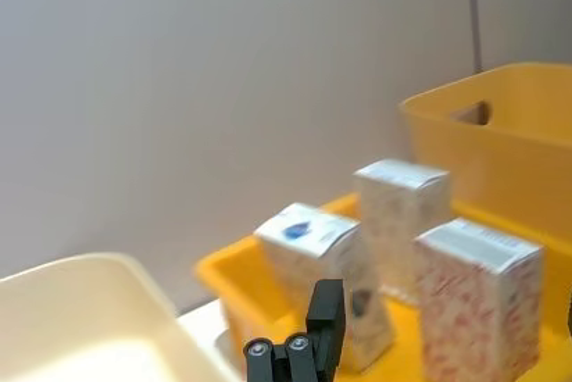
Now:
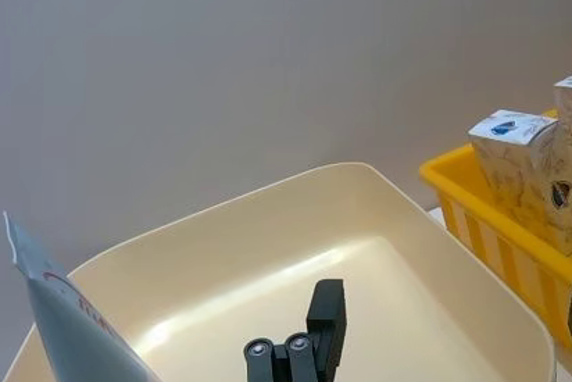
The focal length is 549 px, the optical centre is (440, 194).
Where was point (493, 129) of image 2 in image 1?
[285, 231]
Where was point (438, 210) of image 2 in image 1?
[220, 302]
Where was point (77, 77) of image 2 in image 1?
out of view
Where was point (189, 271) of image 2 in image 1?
out of view
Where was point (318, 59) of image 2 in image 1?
[61, 124]
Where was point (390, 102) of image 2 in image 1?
[162, 178]
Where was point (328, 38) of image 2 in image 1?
[76, 100]
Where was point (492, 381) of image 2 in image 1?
out of view
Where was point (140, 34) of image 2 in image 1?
out of view
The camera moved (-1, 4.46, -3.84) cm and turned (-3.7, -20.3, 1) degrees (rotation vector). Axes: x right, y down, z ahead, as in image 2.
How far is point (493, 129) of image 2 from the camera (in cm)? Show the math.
In image 1: (285, 231)
Lens distortion: small
Corrected for the turn = (285, 231) rotated by (3.7, 20.3, -1) degrees = (484, 195)
Shift in y = 195 - 129 = 66 px
Pixels from centre = 195 - 194 = 1 px
Depth = (focal length × move down - pixels from centre × move ahead) / shift = (549 × 4.46 - 1 × (-3.84)) / 66 = (2448.54 - (-3.84)) / 66 = 2452.38 / 66 = 37.2 cm
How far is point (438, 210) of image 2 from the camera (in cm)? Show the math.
In image 1: (220, 302)
Lens distortion: small
Corrected for the turn = (220, 302) rotated by (3.7, 20.3, -1) degrees = (428, 261)
Shift in y = 261 - 210 = 51 px
Pixels from centre = 261 - 194 = 67 px
Depth = (focal length × move down - pixels from centre × move ahead) / shift = (549 × 4.46 - 67 × (-3.84)) / 51 = (2448.54 - (-257.28)) / 51 = 2705.82 / 51 = 53.1 cm
